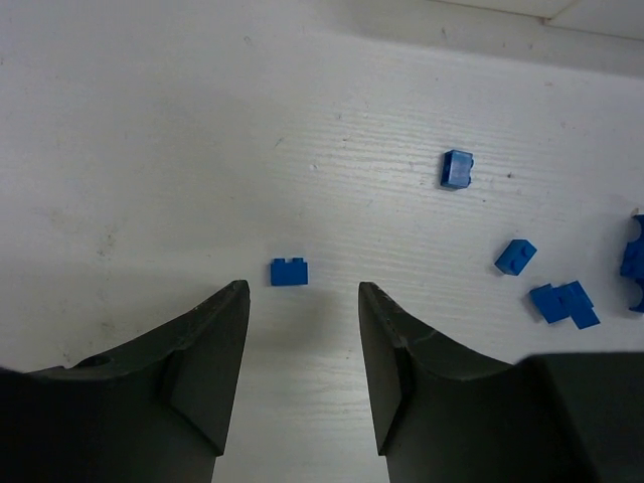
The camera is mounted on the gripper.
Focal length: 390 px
The camera's distance to the spot at pixel (307, 176) comes out to 17 centimetres.
The distance from the camera to the spot at pixel (245, 84) is 17 centimetres.
The image puts the spot at pixel (412, 184) at a depth of 18 centimetres.
